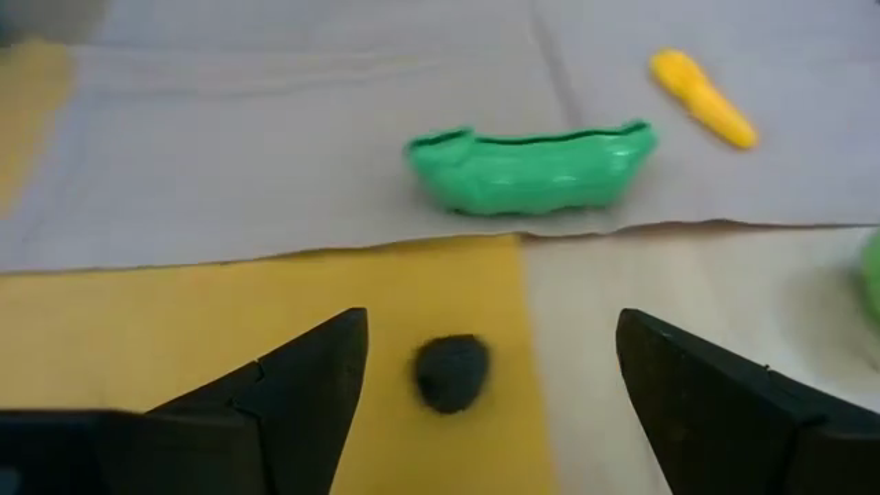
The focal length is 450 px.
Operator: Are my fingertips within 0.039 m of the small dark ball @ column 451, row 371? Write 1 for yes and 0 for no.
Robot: 1
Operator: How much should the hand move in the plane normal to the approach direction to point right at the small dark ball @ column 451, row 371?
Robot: left by 0.008 m / down by 0.023 m
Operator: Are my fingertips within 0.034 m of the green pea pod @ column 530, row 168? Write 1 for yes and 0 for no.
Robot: 0
